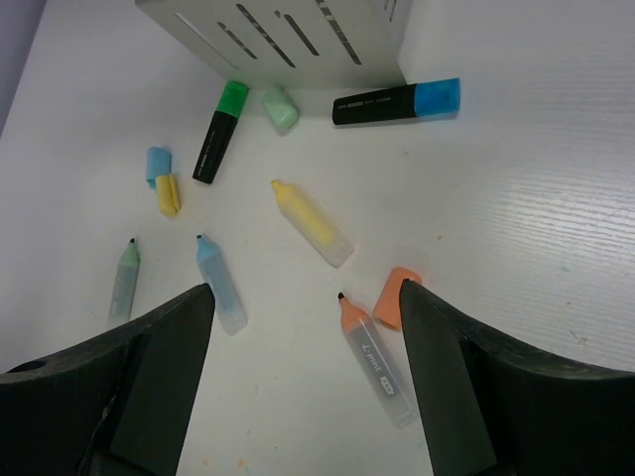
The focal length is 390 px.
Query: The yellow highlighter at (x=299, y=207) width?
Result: 2.5 cm
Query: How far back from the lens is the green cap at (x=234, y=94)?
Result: 39.2 cm
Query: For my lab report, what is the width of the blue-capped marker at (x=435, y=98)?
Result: 2.5 cm
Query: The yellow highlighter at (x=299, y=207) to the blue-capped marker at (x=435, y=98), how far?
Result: 13.7 cm
